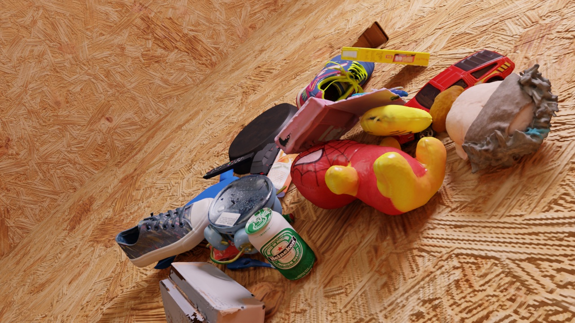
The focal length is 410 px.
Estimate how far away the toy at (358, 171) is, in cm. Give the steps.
Opposite edges: (292, 180), (445, 174)
Physical size ≈ 20.4 cm
Apparent size = sqrt((445 - 292)^2 + (180 - 174)^2) = 153 px
Distance from the camera = focal length * physical size / apparent size = 410 * 20.4 / 153 = 54.7 cm
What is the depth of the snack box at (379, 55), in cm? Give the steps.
Opposite edges: (341, 52), (429, 59)
Physical size ≈ 16.9 cm
Apparent size = sqrt((429 - 341)^2 + (59 - 52)^2) = 88 px
Distance from the camera = focal length * physical size / apparent size = 410 * 16.9 / 88 = 78.7 cm
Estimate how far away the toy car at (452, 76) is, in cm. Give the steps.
Opposite edges: (395, 137), (509, 59)
Physical size ≈ 20.6 cm
Apparent size = sqrt((509 - 395)^2 + (137 - 59)^2) = 138 px
Distance from the camera = focal length * physical size / apparent size = 410 * 20.6 / 138 = 61.2 cm
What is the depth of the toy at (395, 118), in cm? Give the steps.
Opposite edges: (360, 120), (432, 120)
Physical size ≈ 9.8 cm
Apparent size = 432 - 360 = 72 px
Distance from the camera = focal length * physical size / apparent size = 410 * 9.8 / 72 = 55.8 cm
